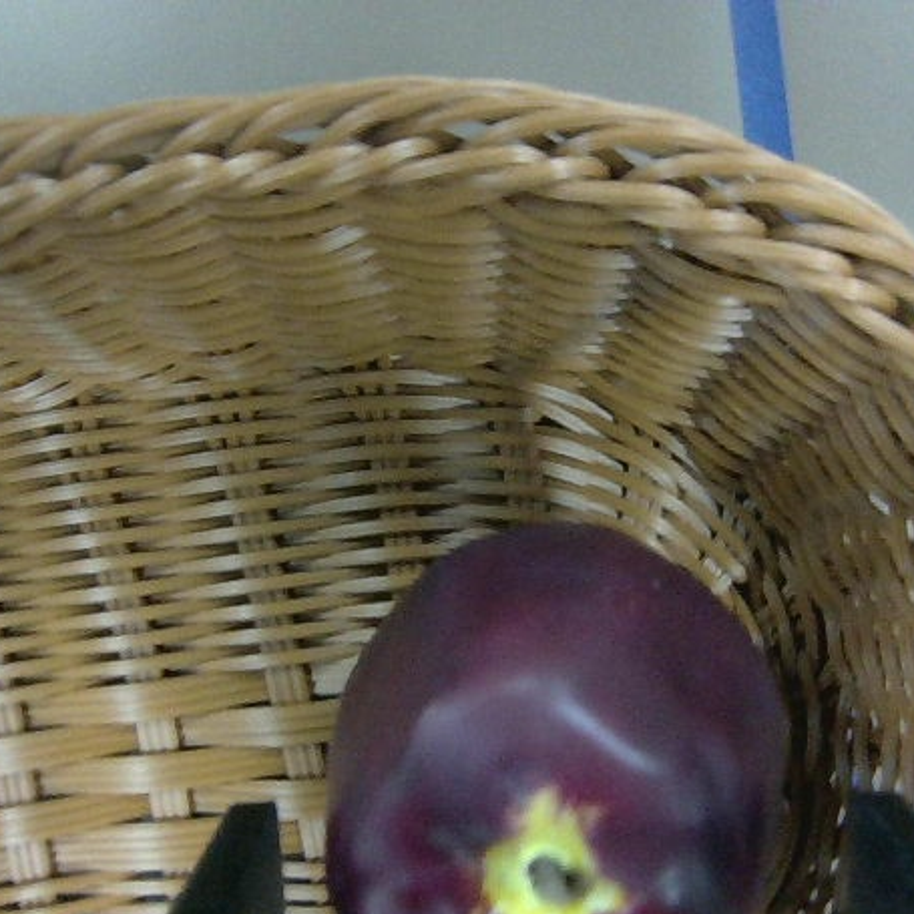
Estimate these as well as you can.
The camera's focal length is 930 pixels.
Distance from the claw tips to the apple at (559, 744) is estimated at 27 millimeters.
